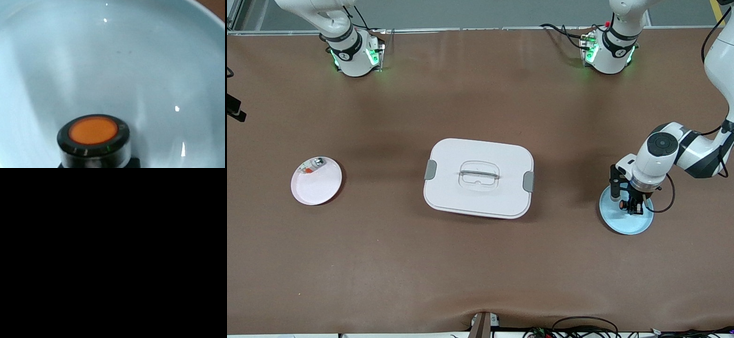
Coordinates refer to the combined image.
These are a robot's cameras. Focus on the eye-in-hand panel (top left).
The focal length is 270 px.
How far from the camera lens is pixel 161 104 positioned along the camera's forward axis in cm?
13.4

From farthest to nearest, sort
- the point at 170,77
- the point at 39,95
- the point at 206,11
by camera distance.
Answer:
the point at 39,95 > the point at 170,77 > the point at 206,11

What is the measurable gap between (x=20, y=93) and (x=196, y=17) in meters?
0.102

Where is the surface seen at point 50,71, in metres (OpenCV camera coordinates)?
(-0.033, -0.007, 0.143)

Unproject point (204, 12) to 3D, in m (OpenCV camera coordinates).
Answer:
(0.037, -0.029, 0.108)

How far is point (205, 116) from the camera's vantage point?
0.427 feet

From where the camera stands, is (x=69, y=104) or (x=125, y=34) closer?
(x=125, y=34)

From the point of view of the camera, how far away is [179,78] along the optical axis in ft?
0.416

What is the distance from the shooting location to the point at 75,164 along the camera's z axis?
118mm

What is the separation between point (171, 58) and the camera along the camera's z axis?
12.4 cm

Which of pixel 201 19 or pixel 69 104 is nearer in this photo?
pixel 201 19

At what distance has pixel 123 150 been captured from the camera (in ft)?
0.397

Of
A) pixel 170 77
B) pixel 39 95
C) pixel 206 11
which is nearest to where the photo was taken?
pixel 206 11

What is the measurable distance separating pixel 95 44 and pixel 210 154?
0.081 metres

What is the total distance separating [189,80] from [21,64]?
88mm

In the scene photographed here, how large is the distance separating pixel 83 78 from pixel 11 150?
0.235ft

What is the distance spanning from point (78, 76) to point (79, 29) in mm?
24

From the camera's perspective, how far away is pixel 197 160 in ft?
0.458

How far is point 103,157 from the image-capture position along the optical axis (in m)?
0.115

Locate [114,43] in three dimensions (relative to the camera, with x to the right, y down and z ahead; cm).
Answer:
(0.1, -2.0, 12.9)

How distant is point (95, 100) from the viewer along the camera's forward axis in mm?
142

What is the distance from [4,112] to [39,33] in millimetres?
55
